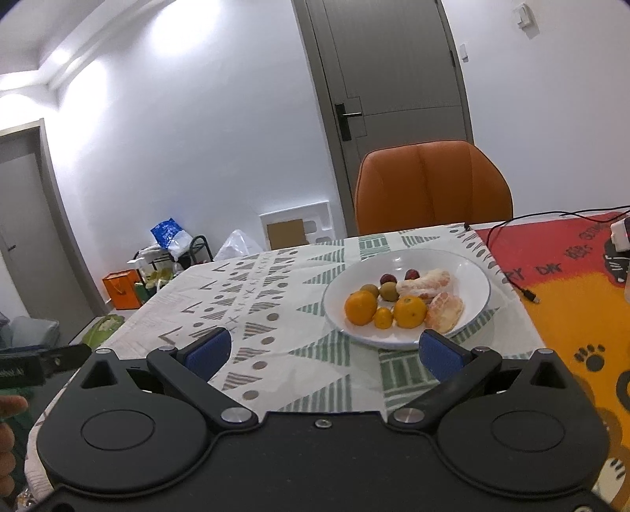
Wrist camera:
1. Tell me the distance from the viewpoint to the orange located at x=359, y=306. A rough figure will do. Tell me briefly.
The orange located at x=359, y=306 lies at roughly 339 mm from the camera.
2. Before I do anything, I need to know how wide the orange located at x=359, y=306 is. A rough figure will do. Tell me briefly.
The real width of the orange located at x=359, y=306 is roughly 36 mm.
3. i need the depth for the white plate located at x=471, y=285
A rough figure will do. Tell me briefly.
The camera is separated from the white plate located at x=471, y=285 by 336 mm.
